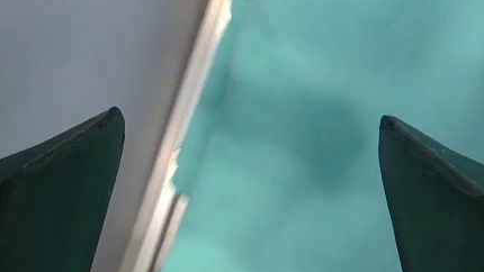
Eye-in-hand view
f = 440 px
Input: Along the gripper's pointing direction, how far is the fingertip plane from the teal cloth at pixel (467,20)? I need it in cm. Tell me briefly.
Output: Approximately 6.4 centimetres.
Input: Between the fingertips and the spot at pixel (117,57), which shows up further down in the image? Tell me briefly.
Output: In the image, the fingertips appear further down.
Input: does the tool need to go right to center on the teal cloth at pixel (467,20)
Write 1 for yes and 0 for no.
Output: 1
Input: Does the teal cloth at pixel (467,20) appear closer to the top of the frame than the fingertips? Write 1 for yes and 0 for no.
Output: 1.
